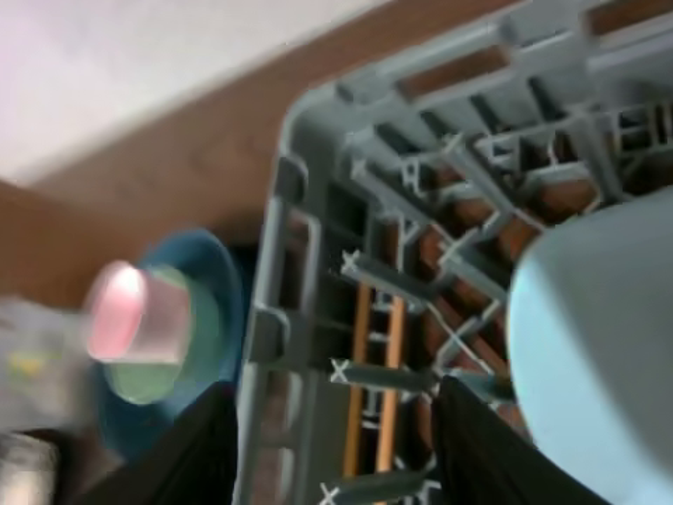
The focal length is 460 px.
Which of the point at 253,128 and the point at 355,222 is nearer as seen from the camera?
the point at 355,222

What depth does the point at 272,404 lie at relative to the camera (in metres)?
0.247

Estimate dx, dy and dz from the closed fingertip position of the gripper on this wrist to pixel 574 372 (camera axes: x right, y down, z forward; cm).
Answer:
(7.7, 0.3, 4.9)

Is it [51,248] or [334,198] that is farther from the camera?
[51,248]

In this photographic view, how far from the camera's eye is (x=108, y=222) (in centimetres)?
63.3

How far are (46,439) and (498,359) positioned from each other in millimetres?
555

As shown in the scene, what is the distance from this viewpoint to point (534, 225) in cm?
25.8

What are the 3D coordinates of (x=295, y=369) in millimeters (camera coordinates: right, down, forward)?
(-23, 66, 257)

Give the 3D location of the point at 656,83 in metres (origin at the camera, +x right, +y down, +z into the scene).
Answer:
(0.155, -0.082, 0.221)

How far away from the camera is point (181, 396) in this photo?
1.319 feet

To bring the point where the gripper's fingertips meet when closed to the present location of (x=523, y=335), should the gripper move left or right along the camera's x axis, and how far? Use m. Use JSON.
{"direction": "right", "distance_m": 0.066}

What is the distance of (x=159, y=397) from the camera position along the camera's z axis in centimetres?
36.7

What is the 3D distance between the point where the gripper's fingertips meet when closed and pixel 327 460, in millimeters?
191

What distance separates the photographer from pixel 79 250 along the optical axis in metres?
0.664

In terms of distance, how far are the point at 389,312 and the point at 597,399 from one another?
6.42 inches

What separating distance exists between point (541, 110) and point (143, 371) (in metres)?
0.388

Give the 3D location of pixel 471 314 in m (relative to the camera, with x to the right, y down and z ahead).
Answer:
(0.081, 0.037, 0.273)

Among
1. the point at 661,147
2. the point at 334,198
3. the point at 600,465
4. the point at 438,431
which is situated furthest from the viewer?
the point at 334,198

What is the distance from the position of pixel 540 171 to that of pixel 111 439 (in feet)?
1.288

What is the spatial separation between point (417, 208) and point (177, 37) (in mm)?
372

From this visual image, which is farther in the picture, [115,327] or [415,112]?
[115,327]

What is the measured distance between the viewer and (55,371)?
0.504 m

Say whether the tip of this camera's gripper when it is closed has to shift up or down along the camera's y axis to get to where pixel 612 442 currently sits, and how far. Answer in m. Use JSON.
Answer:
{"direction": "down", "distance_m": 0.023}

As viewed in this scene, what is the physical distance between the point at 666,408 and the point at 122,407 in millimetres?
419

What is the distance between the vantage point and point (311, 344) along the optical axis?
27.2cm

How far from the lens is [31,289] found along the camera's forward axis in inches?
29.02

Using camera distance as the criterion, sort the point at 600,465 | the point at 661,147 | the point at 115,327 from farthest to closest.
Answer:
the point at 115,327 > the point at 661,147 > the point at 600,465
